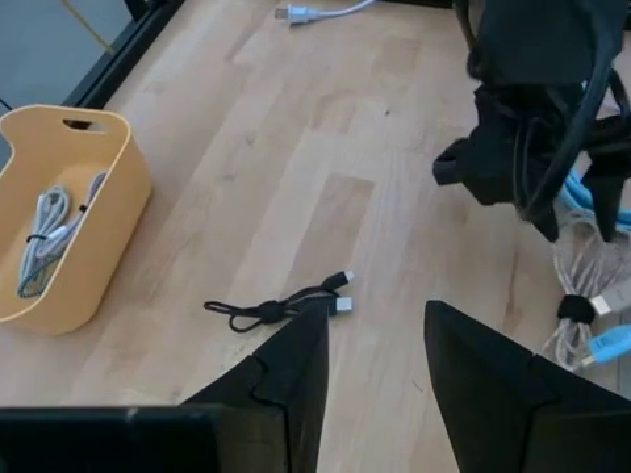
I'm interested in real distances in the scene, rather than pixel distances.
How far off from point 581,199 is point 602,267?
0.205ft

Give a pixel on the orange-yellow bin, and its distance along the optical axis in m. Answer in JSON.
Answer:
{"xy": [108, 197], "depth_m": 0.370}

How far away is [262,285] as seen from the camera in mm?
384

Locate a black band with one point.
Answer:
(581,306)

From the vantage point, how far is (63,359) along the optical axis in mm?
375

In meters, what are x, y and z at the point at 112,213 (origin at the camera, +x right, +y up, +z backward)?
(-0.178, 0.020, -0.381)

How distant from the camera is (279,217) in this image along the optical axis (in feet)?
1.367

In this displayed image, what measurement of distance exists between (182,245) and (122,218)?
0.057m

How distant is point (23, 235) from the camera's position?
0.433m

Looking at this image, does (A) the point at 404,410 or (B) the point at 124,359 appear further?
(B) the point at 124,359

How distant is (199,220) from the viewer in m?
0.427

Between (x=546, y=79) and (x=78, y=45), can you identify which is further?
(x=78, y=45)

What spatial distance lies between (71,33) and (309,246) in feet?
7.490

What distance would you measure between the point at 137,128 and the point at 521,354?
513mm

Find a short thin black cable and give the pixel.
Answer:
[283,306]

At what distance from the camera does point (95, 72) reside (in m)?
0.530

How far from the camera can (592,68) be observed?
0.191 metres

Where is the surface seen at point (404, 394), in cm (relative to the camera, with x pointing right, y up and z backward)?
(6.9, -12.2, -32.4)

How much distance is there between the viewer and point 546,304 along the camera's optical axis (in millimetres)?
342

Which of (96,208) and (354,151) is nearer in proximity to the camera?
(96,208)
